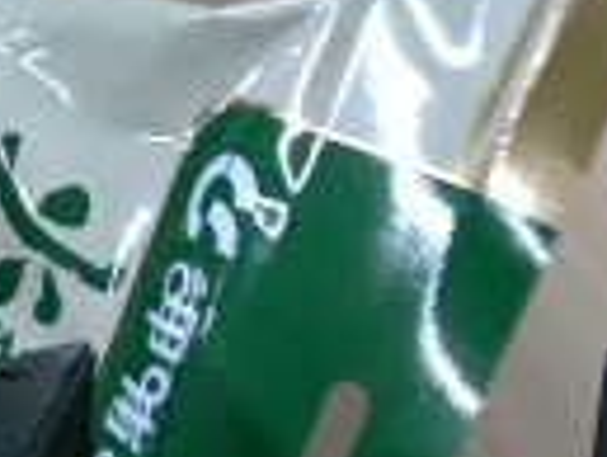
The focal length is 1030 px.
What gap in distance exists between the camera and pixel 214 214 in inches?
5.23

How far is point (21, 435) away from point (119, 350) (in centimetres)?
5.8

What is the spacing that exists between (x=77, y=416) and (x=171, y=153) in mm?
61

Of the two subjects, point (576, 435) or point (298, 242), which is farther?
point (576, 435)

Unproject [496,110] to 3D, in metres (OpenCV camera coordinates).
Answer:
(0.022, -0.013, 0.120)

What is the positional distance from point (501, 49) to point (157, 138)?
0.05 m

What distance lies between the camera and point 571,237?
219mm

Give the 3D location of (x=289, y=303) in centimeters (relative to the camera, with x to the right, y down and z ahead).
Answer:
(-0.2, 0.9, 12.3)

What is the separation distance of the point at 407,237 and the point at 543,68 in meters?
0.02

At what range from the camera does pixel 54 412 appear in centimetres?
8.3

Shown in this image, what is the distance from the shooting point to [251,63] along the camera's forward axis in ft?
0.46

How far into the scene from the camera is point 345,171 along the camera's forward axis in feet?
0.41

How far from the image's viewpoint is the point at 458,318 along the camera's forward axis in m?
0.12

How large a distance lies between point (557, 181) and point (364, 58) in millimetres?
28

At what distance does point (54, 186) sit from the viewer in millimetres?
153

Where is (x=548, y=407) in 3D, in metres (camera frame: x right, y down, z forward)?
(0.046, 0.034, 0.192)

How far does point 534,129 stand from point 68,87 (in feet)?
0.23

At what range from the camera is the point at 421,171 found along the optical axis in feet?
0.40

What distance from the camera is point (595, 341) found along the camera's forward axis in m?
0.20
